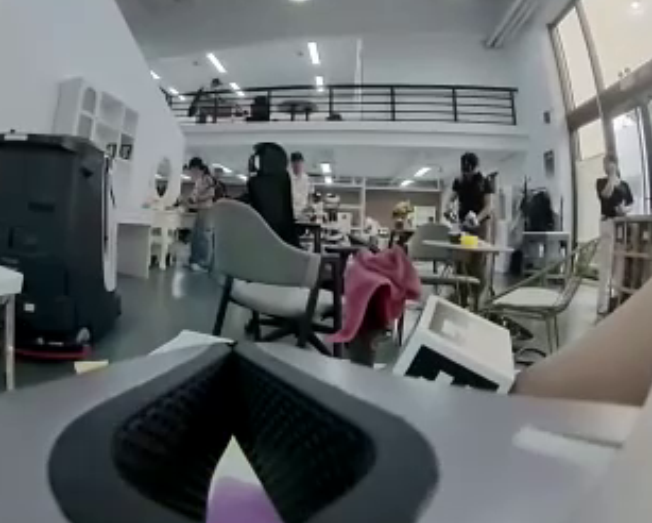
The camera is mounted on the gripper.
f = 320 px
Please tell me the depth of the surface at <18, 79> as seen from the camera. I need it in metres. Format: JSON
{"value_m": 1.36}
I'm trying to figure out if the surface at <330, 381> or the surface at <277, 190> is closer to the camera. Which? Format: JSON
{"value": "surface at <330, 381>"}
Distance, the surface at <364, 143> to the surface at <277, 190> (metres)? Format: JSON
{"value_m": 4.91}
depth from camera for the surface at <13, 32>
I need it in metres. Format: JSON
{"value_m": 1.17}
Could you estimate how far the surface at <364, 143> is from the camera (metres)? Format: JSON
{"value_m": 5.92}
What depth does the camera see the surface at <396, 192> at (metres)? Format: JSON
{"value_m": 7.00}
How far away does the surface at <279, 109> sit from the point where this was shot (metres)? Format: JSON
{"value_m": 6.38}
